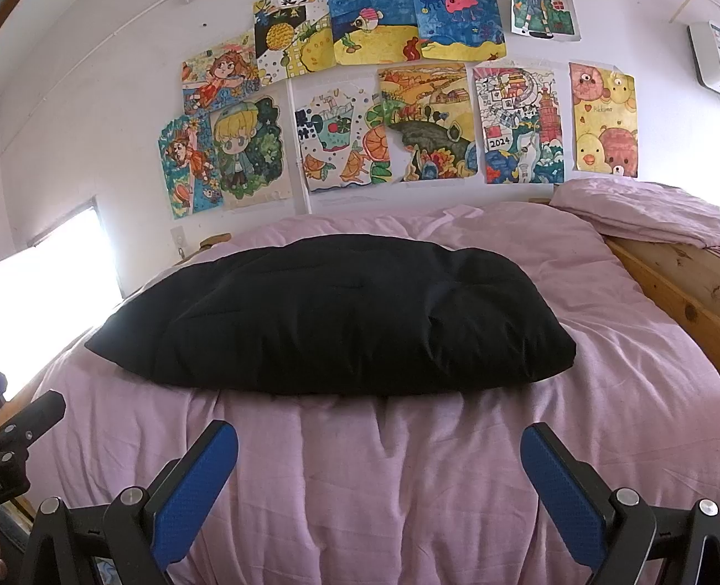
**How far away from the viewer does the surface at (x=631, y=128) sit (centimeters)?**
75.0 centimeters

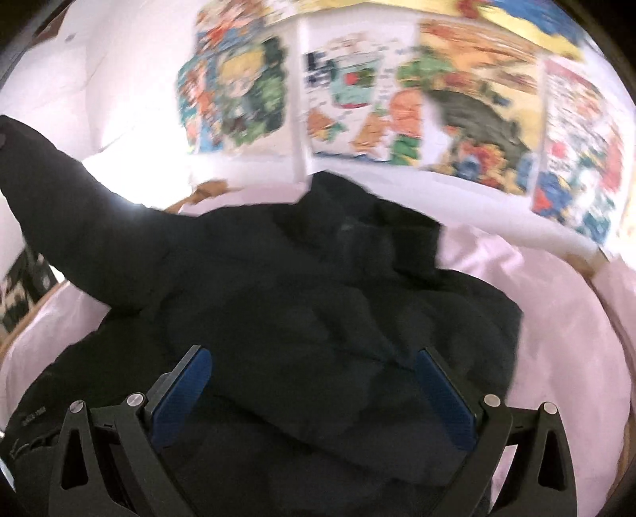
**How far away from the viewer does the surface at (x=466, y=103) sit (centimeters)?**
31.6 centimeters

